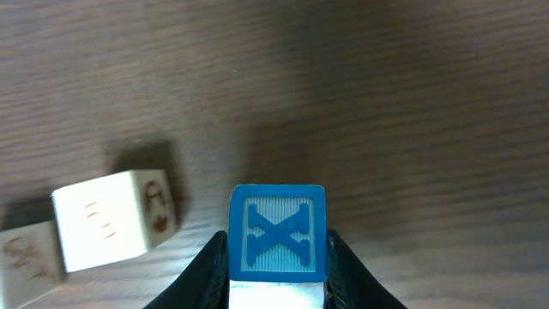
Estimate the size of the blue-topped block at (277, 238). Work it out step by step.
Physical span: about 2.8 cm
Opposite edges: (277, 184), (277, 281)
Span in the image = 281 - 184 = 97 px
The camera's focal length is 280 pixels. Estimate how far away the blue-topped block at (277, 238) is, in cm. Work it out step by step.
Distance from the camera = focal length * physical span / span in the image = 280 * 2.8 / 97 = 8.1 cm
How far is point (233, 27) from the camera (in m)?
0.13
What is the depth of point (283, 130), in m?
0.13
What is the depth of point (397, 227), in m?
0.12
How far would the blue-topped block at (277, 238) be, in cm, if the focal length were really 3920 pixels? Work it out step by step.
Distance from the camera = focal length * physical span / span in the image = 3920 * 2.8 / 97 = 113.2 cm
